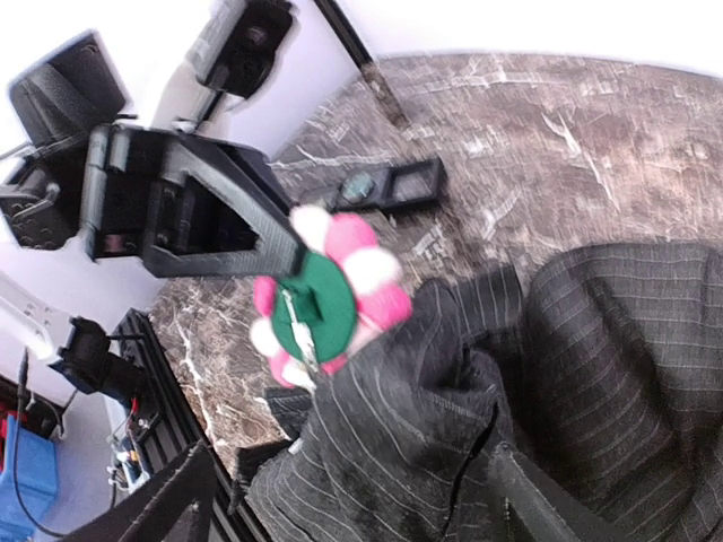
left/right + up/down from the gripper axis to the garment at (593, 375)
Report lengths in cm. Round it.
12 cm to the right, 3 cm down.

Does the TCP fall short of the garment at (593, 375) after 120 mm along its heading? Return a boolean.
False

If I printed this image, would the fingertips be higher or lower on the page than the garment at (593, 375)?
Lower.

